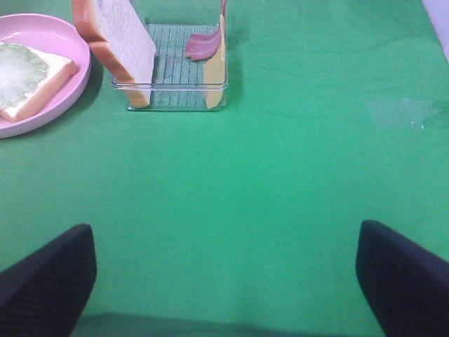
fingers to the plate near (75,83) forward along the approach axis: 13.6 inches
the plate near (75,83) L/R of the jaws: Left
